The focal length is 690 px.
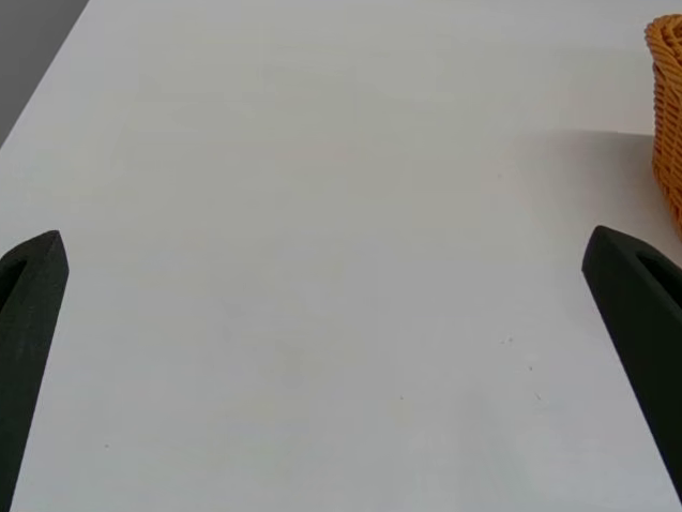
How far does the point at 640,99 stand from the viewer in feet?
1.845

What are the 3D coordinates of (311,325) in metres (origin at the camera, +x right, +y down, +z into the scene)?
(-0.016, 0.036, 0.360)

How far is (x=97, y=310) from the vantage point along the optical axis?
1.147ft

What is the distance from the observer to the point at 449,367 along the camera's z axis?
1.148ft

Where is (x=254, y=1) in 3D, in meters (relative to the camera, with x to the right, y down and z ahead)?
(-0.078, -0.225, 0.616)

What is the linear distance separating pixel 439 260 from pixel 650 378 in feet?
0.974

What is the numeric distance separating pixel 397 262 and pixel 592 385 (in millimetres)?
120

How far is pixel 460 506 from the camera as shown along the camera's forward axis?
0.298m

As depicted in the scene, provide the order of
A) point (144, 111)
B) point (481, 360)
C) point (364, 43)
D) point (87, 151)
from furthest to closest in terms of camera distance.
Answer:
point (364, 43), point (144, 111), point (87, 151), point (481, 360)

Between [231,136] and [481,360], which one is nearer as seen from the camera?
[481,360]

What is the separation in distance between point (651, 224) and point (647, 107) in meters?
0.145

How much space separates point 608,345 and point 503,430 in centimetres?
8.6

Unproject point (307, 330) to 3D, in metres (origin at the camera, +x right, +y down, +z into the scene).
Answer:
(-0.018, 0.039, 0.356)

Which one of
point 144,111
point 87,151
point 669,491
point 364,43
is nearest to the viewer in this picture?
point 669,491

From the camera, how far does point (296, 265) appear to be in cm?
39.0

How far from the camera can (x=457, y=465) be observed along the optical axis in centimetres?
31.2

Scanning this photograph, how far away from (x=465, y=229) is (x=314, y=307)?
116 millimetres

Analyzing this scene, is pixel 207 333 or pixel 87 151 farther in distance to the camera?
pixel 87 151

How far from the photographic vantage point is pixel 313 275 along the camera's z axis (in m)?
0.385

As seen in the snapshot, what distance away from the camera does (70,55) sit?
1.721 ft

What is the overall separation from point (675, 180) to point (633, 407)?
0.169m

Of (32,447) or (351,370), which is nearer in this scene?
(32,447)

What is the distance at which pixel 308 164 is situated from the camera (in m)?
0.457
